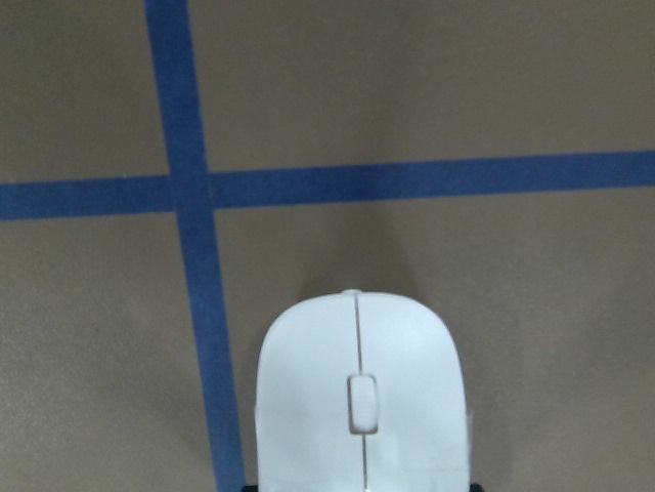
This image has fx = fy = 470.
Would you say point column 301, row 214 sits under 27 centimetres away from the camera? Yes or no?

yes

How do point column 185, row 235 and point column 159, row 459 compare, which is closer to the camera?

point column 185, row 235

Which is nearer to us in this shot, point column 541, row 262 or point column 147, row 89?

point column 147, row 89

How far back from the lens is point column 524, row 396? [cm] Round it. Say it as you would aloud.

sixteen centimetres

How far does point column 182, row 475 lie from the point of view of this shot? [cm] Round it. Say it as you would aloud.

sixteen centimetres

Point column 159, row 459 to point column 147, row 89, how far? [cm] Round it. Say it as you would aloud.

twelve centimetres

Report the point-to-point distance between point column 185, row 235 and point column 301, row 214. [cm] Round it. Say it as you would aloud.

three centimetres

